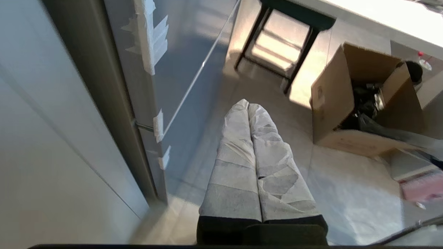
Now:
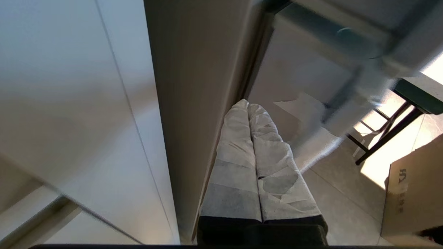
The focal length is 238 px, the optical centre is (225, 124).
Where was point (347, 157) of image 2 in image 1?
[276, 90]
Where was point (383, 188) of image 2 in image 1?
[309, 107]
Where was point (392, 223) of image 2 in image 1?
[319, 132]
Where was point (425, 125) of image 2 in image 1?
[331, 48]
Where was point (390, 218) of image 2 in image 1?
[318, 128]
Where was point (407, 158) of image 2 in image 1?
[320, 77]
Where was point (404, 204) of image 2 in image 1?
[324, 113]
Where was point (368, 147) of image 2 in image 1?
[289, 77]
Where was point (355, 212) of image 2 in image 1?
[291, 131]
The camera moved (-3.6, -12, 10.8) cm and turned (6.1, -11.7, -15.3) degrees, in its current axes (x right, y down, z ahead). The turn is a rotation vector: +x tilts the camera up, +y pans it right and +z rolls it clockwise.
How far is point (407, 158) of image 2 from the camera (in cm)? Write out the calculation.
Same point in image 1: (320, 77)
Lens distortion: small
Without the rotation = (320, 77) rotated by (-6.1, 11.7, 15.3) degrees = (387, 135)
Disparity in y = 135 - 158 = -23 px
Pixels from centre = 135 - 124 = 11 px
Depth = (focal length * move down - pixels from centre * move ahead) / disparity = (238 * (-12) - 11 * 10.8) / (-23) = (-2856 - 118.8) / (-23) = -2974.8 / (-23) = 129.3 cm
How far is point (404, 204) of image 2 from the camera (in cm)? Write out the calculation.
Same point in image 1: (324, 113)
Lens distortion: small
Without the rotation = (324, 113) rotated by (-6.1, 11.7, 15.3) degrees = (383, 175)
Disparity in y = 175 - 204 = -29 px
Pixels from centre = 175 - 124 = 51 px
Depth = (focal length * move down - pixels from centre * move ahead) / disparity = (238 * (-12) - 51 * 10.8) / (-29) = (-2856 - 550.8) / (-29) = -3406.8 / (-29) = 117.5 cm
